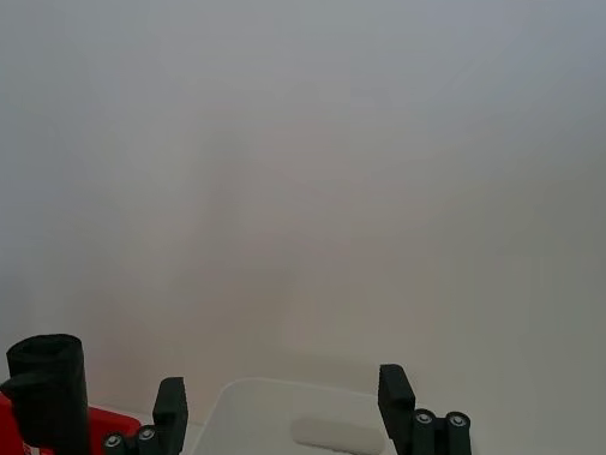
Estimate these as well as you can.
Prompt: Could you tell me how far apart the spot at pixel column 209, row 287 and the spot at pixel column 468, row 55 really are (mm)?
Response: Somewhere around 294mm.

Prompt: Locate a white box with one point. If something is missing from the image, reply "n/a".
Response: column 336, row 432

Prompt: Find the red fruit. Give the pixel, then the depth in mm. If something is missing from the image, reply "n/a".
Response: n/a

